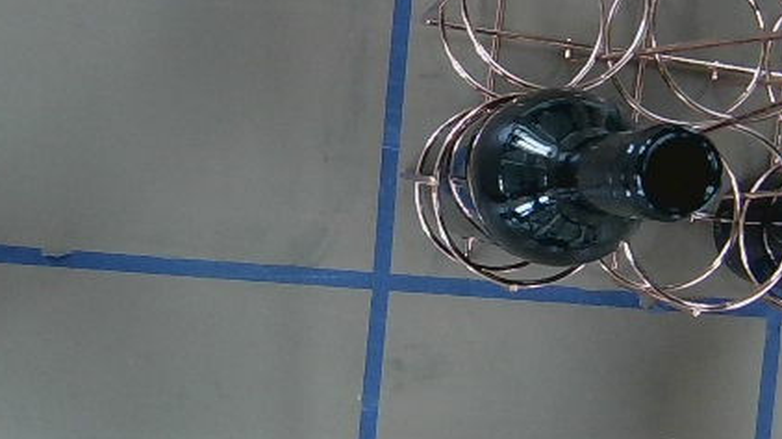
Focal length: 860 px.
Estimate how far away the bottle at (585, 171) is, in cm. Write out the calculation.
Physical size ≈ 6.5 cm
Edges: (553, 263), (609, 104)
Apparent size = √((609 − 553)² + (263 − 104)²) = 169 px
Depth = focal length × physical size ÷ apparent size = 860 × 6.5 ÷ 169 = 33.1 cm
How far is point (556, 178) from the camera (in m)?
0.313
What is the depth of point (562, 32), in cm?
49.9
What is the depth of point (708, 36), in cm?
50.6
